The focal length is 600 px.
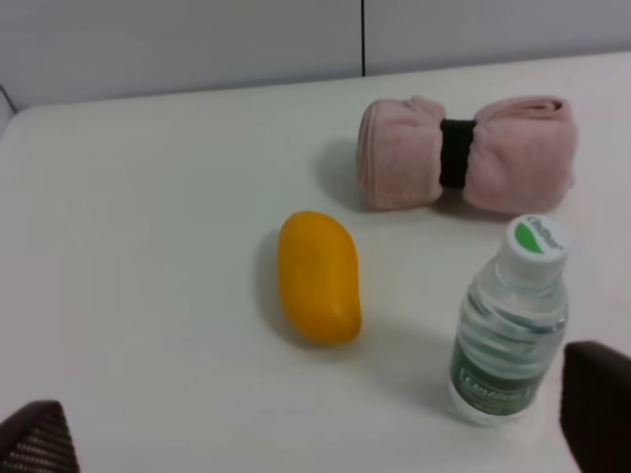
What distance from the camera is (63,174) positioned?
65.5 cm

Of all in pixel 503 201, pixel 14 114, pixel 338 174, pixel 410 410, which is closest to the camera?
pixel 410 410

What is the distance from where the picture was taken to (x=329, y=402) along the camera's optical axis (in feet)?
1.496

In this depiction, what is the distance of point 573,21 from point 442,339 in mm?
436

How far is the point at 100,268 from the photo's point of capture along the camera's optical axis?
561mm

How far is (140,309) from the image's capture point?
52.6 centimetres

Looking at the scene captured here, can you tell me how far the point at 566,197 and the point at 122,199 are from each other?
439mm

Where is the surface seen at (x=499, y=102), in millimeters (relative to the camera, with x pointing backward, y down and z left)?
(-528, -113, -161)

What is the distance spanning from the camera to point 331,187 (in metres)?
0.610

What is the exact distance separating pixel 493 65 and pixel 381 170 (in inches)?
11.32

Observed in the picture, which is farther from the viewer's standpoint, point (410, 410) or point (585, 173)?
point (585, 173)

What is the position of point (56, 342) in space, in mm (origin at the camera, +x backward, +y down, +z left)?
(-511, 93, 218)

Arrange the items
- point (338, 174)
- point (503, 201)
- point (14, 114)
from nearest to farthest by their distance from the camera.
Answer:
point (503, 201) < point (338, 174) < point (14, 114)

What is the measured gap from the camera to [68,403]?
1.547 feet

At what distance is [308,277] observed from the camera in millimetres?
474

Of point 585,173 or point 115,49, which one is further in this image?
point 115,49

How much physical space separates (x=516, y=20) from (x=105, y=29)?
1.519 ft

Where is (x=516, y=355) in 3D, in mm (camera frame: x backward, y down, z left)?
(-348, 71, -116)

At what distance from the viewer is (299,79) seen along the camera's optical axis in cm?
73.6

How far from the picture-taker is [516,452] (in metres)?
0.421

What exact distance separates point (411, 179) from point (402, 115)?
0.187 ft

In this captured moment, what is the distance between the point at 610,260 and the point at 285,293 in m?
0.282

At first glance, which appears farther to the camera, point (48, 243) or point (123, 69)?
point (123, 69)
